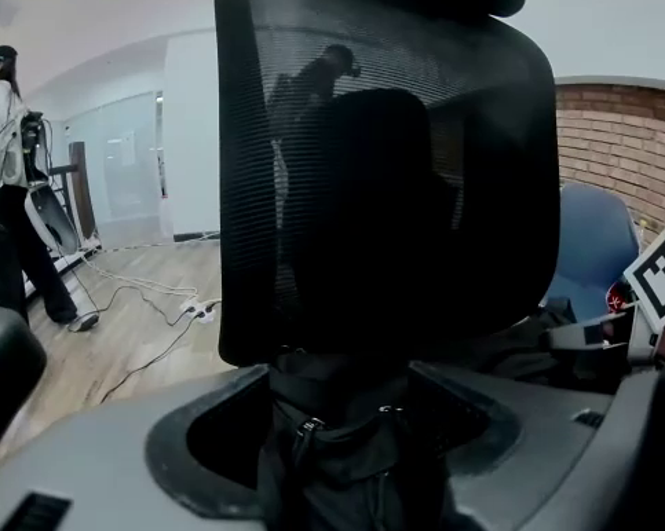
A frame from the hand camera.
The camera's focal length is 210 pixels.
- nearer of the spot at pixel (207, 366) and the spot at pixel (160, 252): The spot at pixel (207, 366)
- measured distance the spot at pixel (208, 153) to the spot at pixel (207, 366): 1.80m
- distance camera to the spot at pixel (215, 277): 1.30m
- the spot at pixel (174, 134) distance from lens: 1.44m
